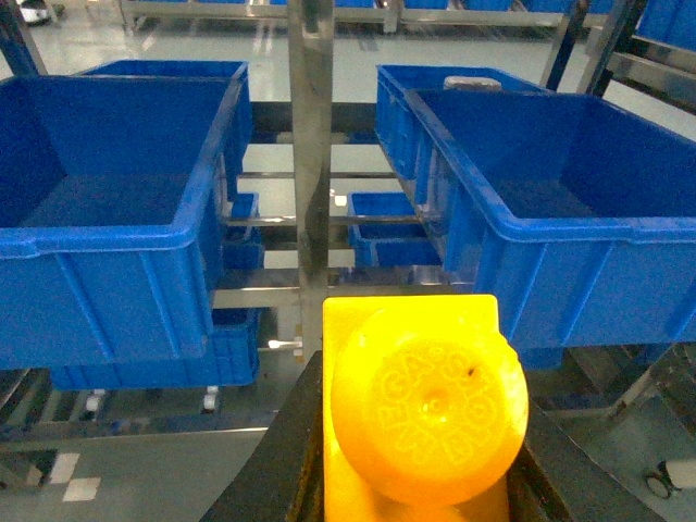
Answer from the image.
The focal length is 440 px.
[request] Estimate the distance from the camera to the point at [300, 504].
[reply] 2.5 inches.
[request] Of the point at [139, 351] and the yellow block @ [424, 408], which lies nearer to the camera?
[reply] The yellow block @ [424, 408].
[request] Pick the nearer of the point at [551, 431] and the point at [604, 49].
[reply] The point at [551, 431].
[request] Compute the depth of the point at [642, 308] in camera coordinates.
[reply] 18.6 inches.
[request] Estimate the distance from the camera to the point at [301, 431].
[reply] 2.7 inches.
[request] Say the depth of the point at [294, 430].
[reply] 2.7 inches.
